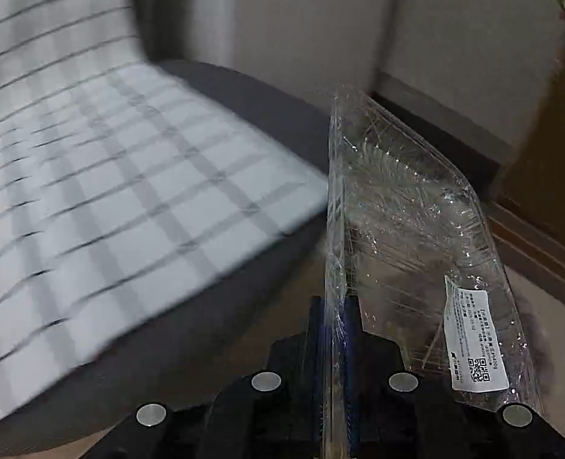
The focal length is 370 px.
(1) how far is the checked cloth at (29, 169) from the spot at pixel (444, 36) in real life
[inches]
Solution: 37.0 inches
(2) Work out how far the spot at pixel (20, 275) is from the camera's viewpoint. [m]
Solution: 0.190 meters
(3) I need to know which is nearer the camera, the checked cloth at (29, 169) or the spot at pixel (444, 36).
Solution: The checked cloth at (29, 169)
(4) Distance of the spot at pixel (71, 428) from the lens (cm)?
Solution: 15.2 centimeters
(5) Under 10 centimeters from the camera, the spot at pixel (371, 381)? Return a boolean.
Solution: True
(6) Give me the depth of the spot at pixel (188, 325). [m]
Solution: 0.190 meters
